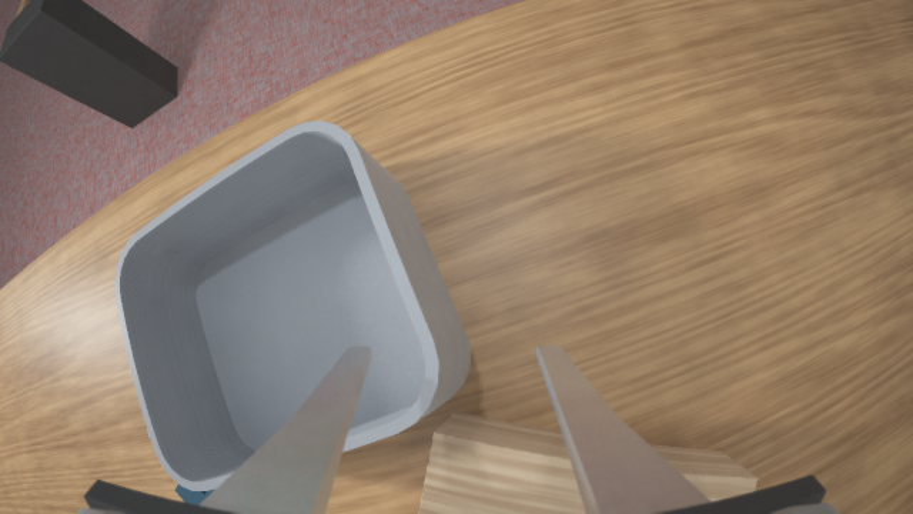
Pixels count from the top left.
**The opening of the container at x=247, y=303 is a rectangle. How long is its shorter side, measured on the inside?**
15 centimeters.

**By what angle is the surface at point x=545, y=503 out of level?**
0°.

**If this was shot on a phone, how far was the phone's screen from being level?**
14°.

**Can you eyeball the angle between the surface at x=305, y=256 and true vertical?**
90°.

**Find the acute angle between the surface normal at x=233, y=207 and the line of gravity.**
90°.

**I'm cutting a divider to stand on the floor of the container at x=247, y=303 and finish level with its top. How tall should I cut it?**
8 centimeters.

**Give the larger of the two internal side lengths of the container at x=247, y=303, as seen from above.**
18 centimeters.

